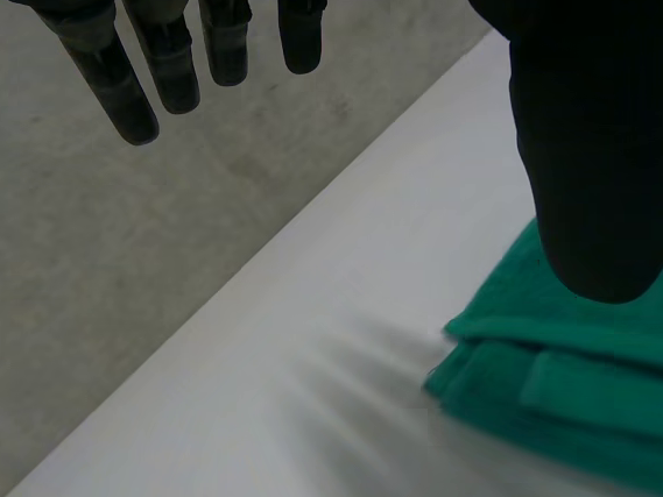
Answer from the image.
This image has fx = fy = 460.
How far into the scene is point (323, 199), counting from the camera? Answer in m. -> 0.679 m.
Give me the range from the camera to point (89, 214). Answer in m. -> 0.582 m.
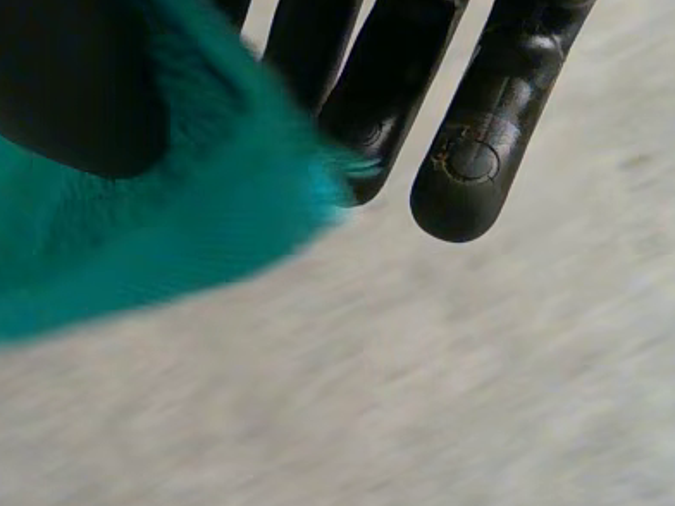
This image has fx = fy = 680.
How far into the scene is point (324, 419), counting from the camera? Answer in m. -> 0.614 m.
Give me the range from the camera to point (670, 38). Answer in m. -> 0.719 m.
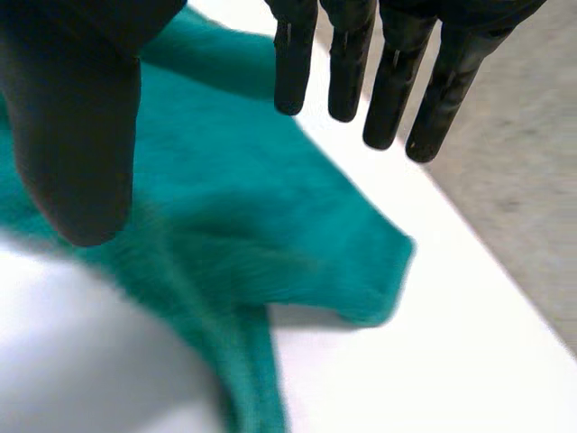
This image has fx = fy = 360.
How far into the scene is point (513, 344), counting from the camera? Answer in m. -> 0.482 m.
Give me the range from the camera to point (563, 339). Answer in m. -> 0.564 m.
